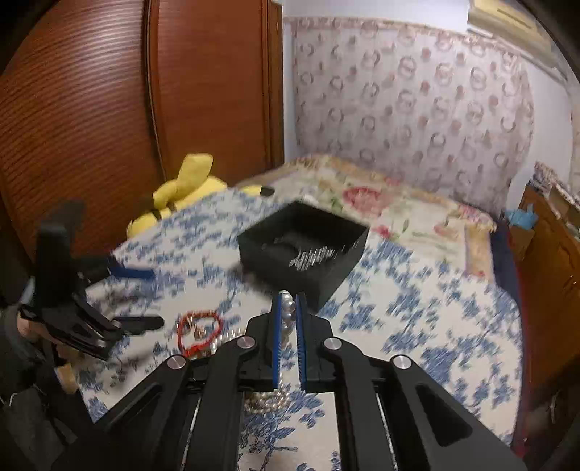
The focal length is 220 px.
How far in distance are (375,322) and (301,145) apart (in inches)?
90.09

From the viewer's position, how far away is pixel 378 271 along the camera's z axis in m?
0.303

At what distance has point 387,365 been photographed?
0.221 feet

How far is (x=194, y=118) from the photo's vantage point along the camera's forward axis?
0.808 m

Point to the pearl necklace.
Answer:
(287, 311)

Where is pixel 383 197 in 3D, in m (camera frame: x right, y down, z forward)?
(0.499, -0.250, 1.089)

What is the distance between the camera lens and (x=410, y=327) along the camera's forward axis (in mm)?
225

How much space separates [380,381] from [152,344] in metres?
0.251

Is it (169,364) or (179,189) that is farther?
(179,189)

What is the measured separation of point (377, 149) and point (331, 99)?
64.5 cm

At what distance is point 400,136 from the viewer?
5.286 ft

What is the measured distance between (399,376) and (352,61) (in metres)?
2.214

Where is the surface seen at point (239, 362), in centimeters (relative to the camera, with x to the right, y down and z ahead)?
(-1.7, 4.1, 7.0)

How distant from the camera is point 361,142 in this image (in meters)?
1.847

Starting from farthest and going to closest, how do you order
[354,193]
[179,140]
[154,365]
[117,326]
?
[354,193] > [179,140] > [154,365] > [117,326]

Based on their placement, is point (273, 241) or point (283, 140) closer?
point (273, 241)

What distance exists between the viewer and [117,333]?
0.139m

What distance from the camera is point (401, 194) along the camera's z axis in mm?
1114
